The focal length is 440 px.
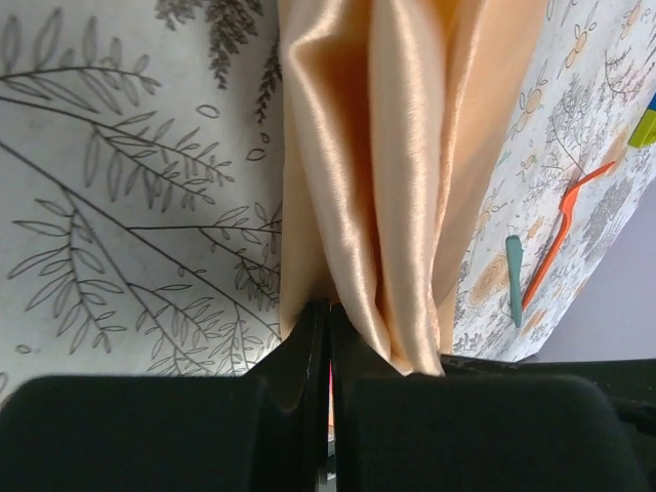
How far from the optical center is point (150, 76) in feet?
0.25

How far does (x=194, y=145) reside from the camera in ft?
0.29

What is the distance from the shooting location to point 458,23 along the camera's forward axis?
98 mm

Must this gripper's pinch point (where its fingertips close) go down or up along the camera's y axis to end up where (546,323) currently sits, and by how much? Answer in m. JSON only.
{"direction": "down", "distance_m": 0.087}

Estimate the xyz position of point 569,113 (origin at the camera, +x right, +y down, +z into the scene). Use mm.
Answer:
(130, -72, 235)

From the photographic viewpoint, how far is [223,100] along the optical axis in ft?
0.29

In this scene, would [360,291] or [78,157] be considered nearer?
[78,157]

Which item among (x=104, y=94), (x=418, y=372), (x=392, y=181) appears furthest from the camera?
(x=418, y=372)

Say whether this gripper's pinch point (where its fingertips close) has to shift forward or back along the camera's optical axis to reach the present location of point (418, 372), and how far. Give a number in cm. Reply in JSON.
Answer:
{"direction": "back", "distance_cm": 2.6}

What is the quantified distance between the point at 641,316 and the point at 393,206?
0.77m

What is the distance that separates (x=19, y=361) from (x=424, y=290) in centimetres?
9.0

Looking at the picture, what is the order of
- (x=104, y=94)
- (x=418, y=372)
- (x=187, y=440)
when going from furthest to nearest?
(x=418, y=372)
(x=104, y=94)
(x=187, y=440)

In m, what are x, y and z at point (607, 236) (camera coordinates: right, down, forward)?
(0.376, -0.013, 0.583)

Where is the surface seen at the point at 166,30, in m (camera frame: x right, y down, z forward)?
(-0.027, -0.037, 0.075)

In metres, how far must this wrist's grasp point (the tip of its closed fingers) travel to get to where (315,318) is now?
0.03

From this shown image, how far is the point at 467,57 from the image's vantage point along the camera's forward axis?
0.10 metres

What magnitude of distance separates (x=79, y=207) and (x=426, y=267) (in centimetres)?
7.6

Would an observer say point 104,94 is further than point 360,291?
No

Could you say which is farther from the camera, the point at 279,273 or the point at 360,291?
the point at 279,273

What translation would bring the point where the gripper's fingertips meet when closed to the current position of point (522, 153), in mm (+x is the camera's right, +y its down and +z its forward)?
(96, -66, 67)

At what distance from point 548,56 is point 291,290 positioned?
149mm

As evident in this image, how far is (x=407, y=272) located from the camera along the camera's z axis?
0.350 feet

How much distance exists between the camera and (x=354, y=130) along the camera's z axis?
0.312ft

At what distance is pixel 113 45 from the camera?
0.232ft

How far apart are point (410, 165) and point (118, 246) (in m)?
0.06

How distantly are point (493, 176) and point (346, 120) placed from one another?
0.445 feet

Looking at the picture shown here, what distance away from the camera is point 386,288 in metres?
0.11
